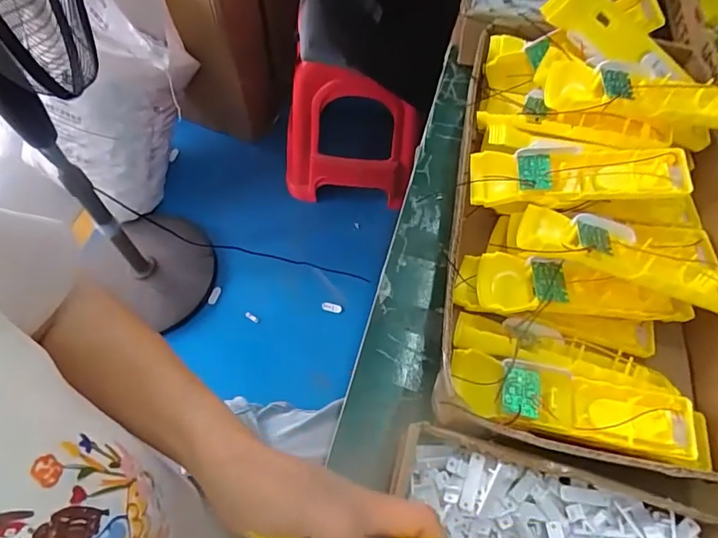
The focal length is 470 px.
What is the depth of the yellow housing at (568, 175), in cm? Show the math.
Edges: (470, 182), (689, 170)
Actual size ≈ 18.4 cm
Size in pixels = √((689 - 470)² + (182 - 170)²) = 219 px
Distance from the camera = focal length · actual size / size in pixels = 470 · 18.4 / 219 = 39.5 cm
